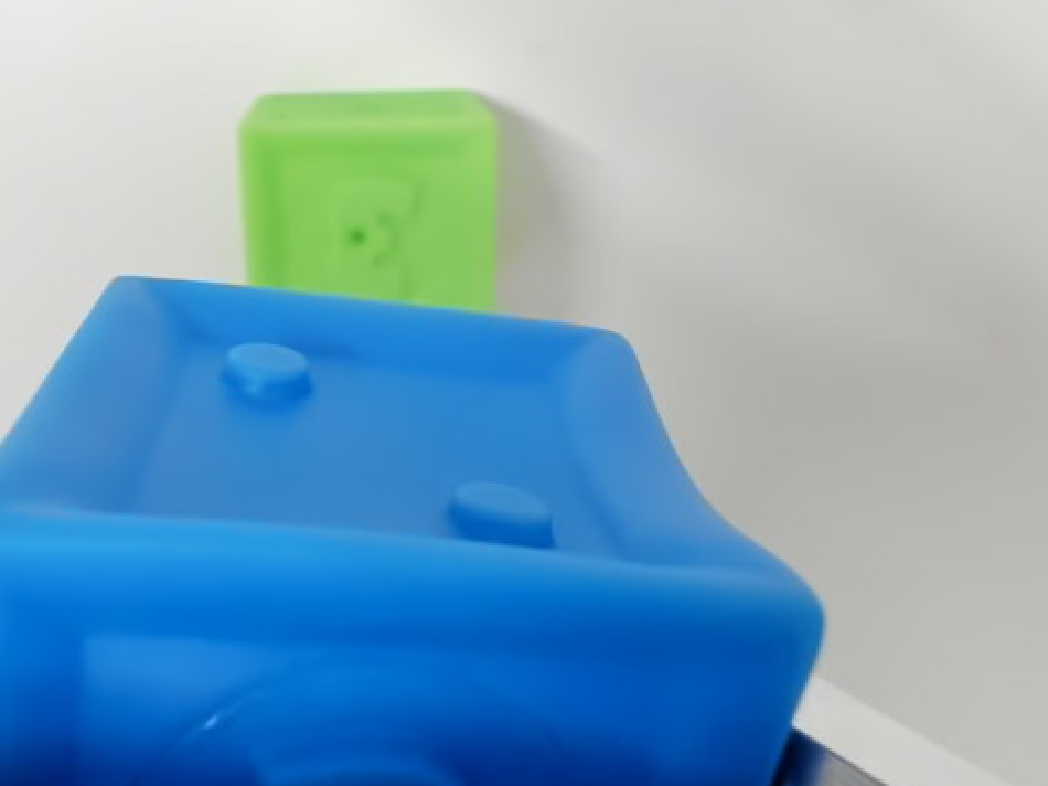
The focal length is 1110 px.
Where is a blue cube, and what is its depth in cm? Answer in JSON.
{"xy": [298, 555], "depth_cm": 6.9}
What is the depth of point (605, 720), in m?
0.074
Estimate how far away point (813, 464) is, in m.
0.307
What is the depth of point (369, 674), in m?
0.071
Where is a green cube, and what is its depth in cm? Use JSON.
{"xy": [367, 188], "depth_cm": 23.6}
